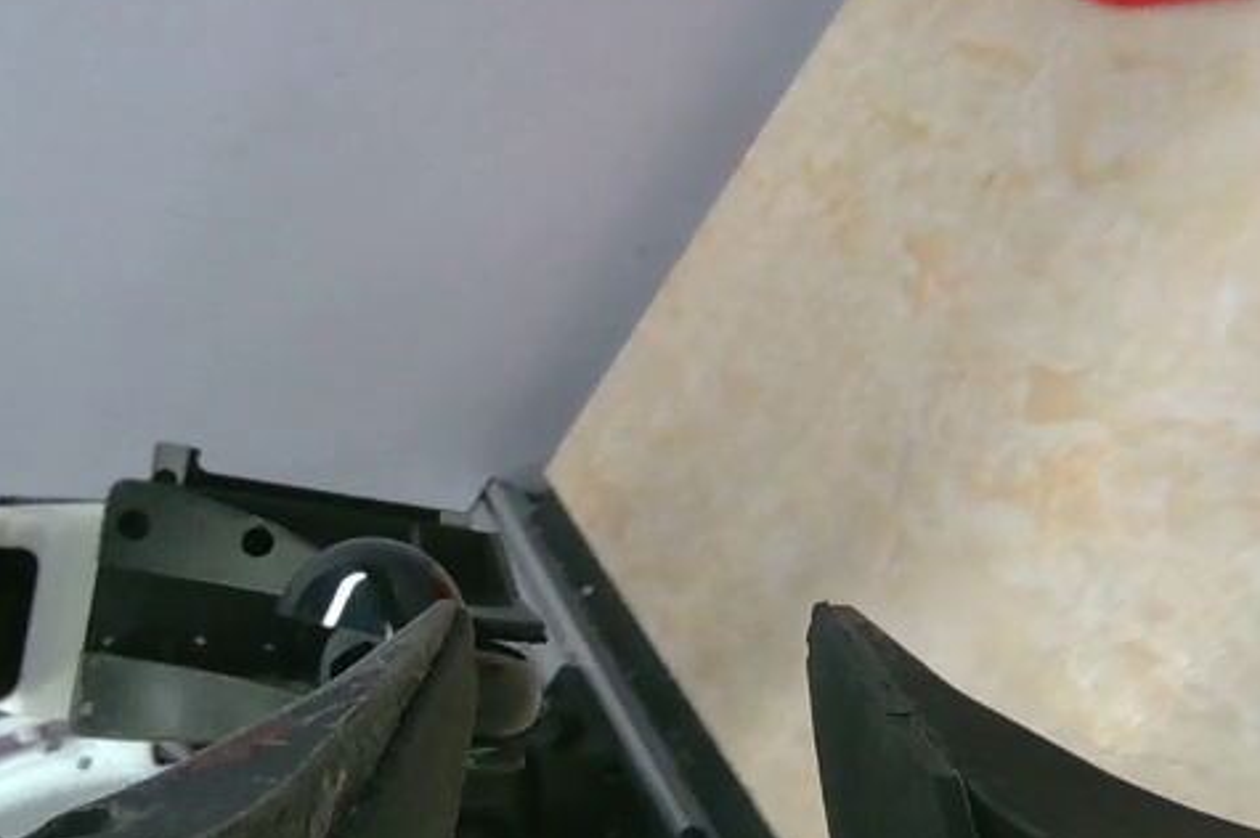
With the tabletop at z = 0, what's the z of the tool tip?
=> Roughly 0.298 m.
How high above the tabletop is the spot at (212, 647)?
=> Roughly 0.303 m.
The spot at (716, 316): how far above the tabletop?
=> Roughly 0.000 m.
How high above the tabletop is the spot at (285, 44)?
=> Roughly 0.274 m.
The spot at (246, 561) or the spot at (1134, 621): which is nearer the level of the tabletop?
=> The spot at (1134, 621).
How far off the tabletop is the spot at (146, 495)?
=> Roughly 0.332 m.
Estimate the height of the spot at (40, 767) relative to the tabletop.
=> Roughly 0.292 m.
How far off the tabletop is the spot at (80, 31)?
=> Roughly 0.369 m.
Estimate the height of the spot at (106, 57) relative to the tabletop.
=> Roughly 0.352 m.
